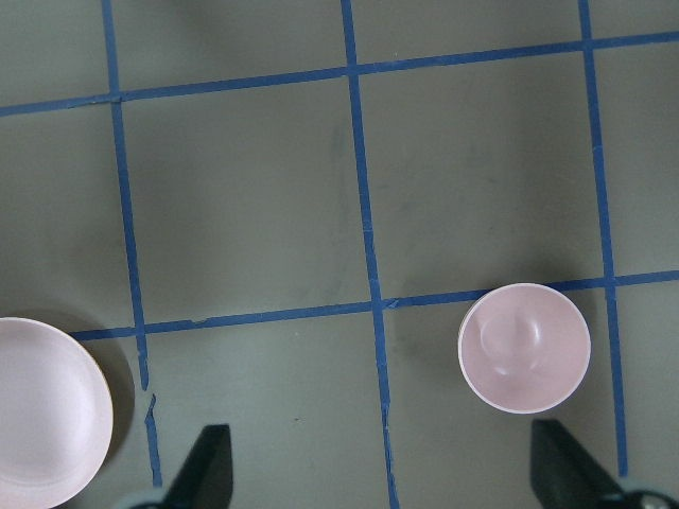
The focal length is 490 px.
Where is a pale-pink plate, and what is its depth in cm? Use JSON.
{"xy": [524, 347], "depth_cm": 49.4}
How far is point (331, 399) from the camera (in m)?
0.499
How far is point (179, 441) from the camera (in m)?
0.503
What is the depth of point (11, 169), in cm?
50.0
